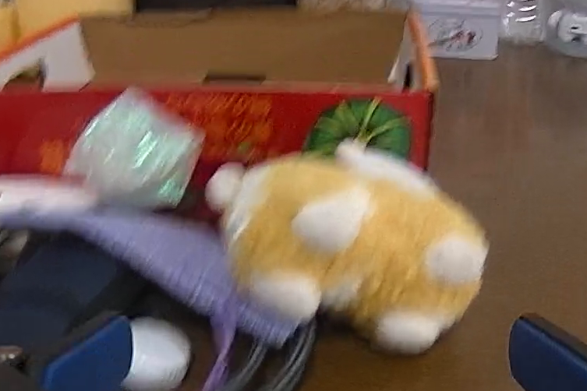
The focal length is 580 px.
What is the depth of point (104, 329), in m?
0.116
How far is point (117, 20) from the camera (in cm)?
51.9
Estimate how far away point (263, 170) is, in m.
0.208
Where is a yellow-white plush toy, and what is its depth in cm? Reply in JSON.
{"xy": [354, 235], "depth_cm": 19.4}
